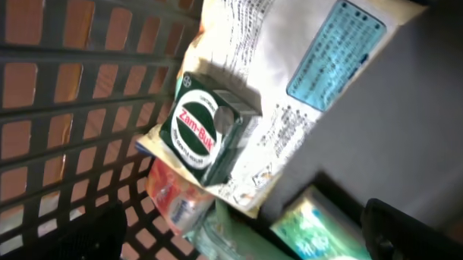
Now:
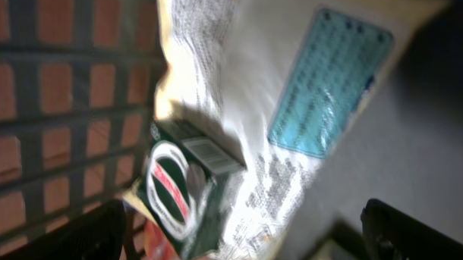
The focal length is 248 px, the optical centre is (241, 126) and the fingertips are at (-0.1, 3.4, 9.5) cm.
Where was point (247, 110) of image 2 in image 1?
[273, 67]
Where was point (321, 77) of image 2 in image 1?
[332, 49]
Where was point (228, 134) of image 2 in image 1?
[249, 88]
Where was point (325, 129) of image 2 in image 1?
[329, 89]
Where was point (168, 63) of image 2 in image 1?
[202, 24]
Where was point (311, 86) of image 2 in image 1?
[324, 55]
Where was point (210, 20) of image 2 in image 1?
out of view
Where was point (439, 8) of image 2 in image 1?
[419, 12]
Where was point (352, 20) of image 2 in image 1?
[360, 11]
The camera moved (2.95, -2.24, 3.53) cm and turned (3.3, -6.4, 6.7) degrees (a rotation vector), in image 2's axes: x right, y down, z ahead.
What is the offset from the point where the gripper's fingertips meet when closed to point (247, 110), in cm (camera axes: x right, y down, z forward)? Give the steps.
Same point in image 1: (273, 67)
Lens distortion: small
Corrected for the turn = (273, 67) rotated by (-3.3, 6.4, -6.7) degrees = (295, 76)
Parallax in x = 295 - 247 = 48 px
Pixels from centre = 295 - 241 = 54 px
Depth = (focal length * move right - pixels from centre * move ahead) / parallax = (248 * 2.95 - 54 * 3.53) / 48 = (731.6 - 190.62) / 48 = 540.98 / 48 = 11.3 cm
Right of the camera = (x - centre x) * depth / focal length = (247 - 241) * 11.3 / 248 = 0.3 cm
Down from the camera = (y - centre y) * depth / focal length = (110 - 126) * 11.3 / 248 = -0.7 cm
Offset = (right, down, depth) - fingertips = (0.3, -0.7, 11.3) - (-0.1, 3.4, 9.5) = (0.4, -4.1, 1.8) cm
Would closing now pinch that exact spot? no
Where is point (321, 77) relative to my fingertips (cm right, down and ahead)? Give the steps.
Same point in image 1: (332, 49)
Lens distortion: small
Corrected for the turn = (332, 49) rotated by (-3.3, 6.4, -6.7) degrees = (354, 49)
Parallax in x = 354 - 321 = 33 px
Pixels from centre = 354 - 241 = 113 px
Depth = (focal length * move right - pixels from centre * move ahead) / parallax = (248 * 2.95 - 113 * 3.53) / 33 = (731.6 - 398.89) / 33 = 332.71 / 33 = 10.1 cm
Right of the camera = (x - centre x) * depth / focal length = (321 - 241) * 10.1 / 248 = 3.3 cm
Down from the camera = (y - centre y) * depth / focal length = (77 - 126) * 10.1 / 248 = -2.0 cm
Offset = (right, down, depth) - fingertips = (3.3, -2.0, 10.1) - (-0.1, 3.4, 9.5) = (3.4, -5.4, 0.6) cm
Would closing now pinch that exact spot? no
